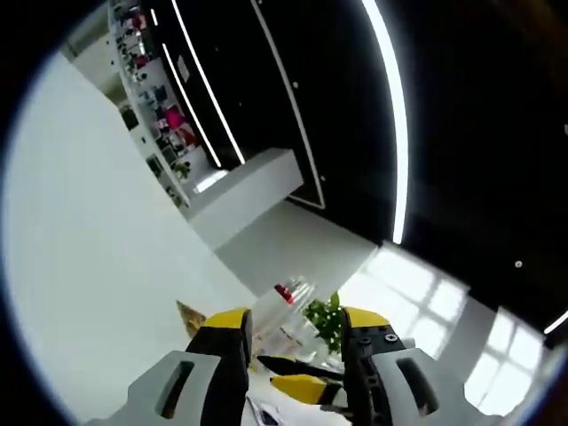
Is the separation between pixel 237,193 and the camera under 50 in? no
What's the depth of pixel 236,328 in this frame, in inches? 3.2 in from the camera.
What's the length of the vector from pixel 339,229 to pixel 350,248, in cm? 47.6 cm or so.
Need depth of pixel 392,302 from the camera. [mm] Maybe 2119 mm.
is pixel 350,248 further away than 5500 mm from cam no
